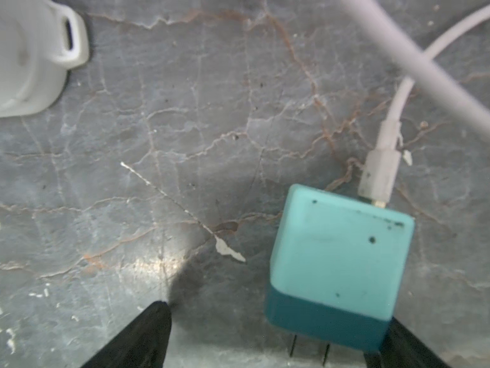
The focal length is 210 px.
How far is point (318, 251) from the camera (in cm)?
7.2
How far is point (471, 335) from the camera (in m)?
0.095
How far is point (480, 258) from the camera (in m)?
0.091
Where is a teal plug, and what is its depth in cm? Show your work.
Location: (342, 243)
Edges: (317, 338), (355, 200)
Size in pixels = sqrt((355 - 317)**2 + (338 - 200)**2) = 143 px
Actual size ~ 4.7 cm
Distance = focal length * actual size / size in pixels = 210 * 4.7 / 143 = 6.9 cm
